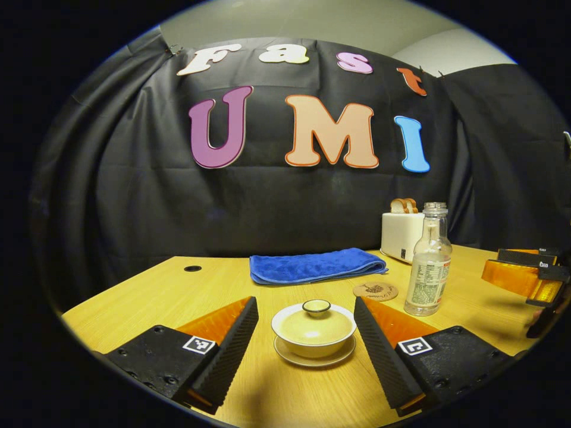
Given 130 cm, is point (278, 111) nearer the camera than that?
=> yes
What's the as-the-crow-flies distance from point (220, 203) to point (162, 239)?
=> approx. 27.4 cm
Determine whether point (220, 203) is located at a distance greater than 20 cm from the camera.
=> yes
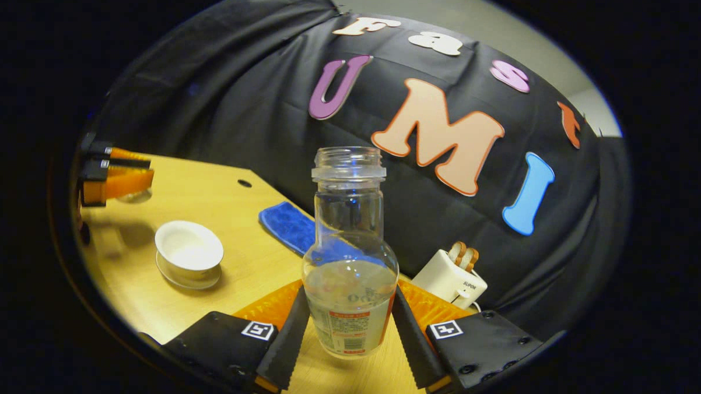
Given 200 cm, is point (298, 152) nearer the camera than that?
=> yes
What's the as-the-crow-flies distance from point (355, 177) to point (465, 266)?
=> approx. 42.1 cm
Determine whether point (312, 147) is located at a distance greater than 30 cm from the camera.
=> yes
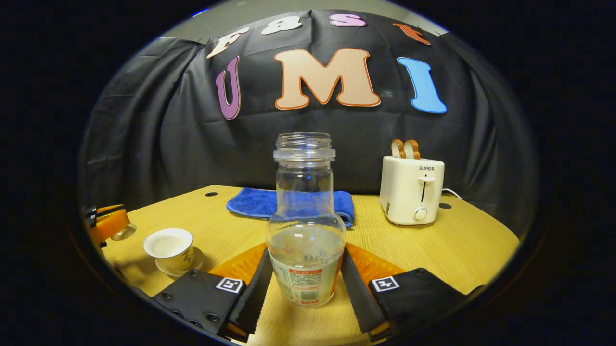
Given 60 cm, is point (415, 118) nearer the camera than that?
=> yes
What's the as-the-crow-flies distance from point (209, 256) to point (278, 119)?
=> approx. 51.8 cm
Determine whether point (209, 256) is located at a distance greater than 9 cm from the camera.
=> yes
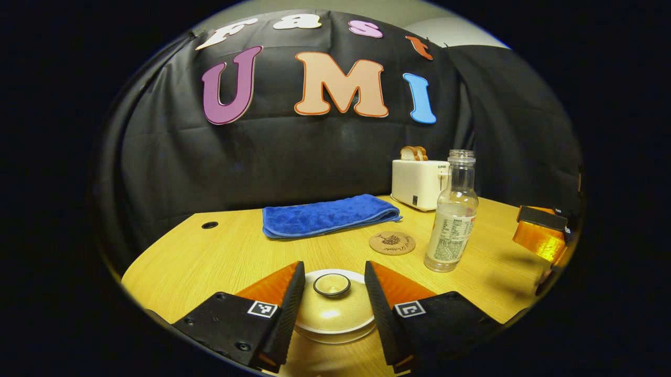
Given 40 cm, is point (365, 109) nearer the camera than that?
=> no
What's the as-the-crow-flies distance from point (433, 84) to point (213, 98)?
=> approx. 92.1 cm
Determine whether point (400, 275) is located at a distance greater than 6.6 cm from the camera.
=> yes
